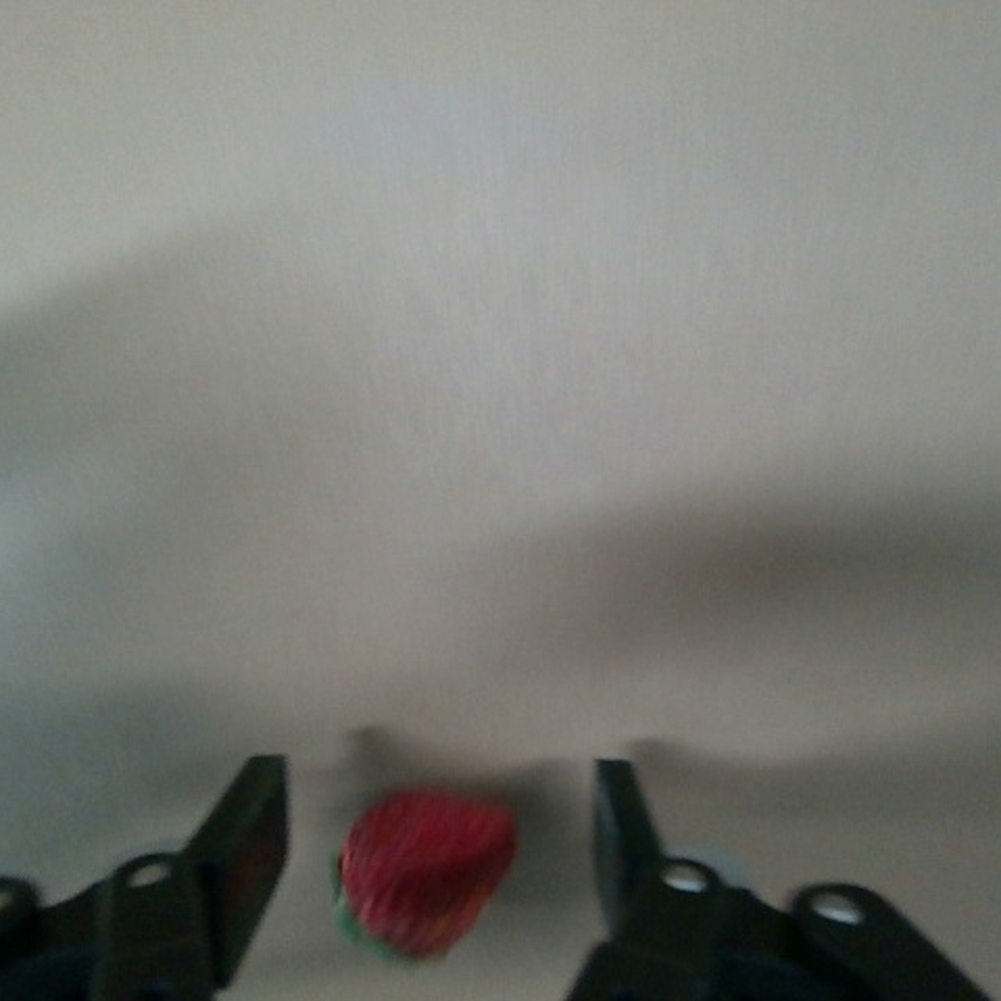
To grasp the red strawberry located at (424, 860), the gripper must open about 1.2 inches.
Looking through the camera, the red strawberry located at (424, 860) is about 6.5 inches away.
